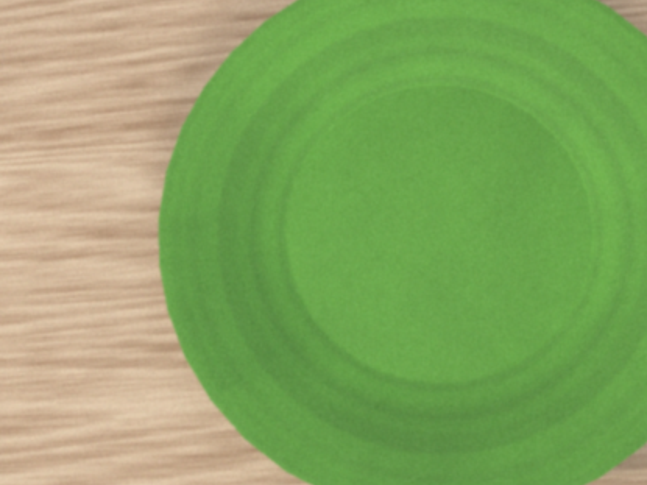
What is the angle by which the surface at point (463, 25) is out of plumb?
60°
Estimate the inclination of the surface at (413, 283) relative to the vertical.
90°
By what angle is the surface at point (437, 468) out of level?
30°
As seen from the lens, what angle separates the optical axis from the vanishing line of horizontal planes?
75°
